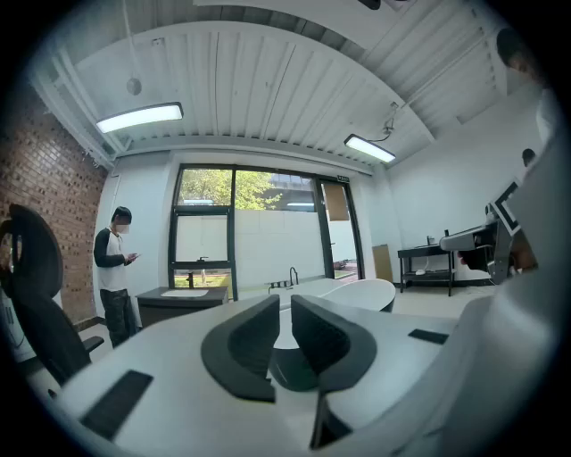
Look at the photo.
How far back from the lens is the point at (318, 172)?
~17.0 feet
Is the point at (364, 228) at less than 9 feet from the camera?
nope
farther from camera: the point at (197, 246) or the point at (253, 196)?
the point at (253, 196)
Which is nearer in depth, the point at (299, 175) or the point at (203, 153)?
the point at (203, 153)
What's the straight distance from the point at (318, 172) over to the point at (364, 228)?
~9.7 feet
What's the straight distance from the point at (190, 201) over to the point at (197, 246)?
~4.7 feet
